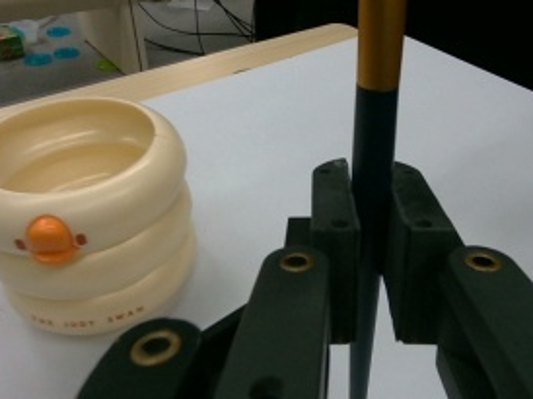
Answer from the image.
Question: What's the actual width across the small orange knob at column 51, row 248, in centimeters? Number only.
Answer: 2

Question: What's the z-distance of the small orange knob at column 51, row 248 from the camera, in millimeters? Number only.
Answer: 172

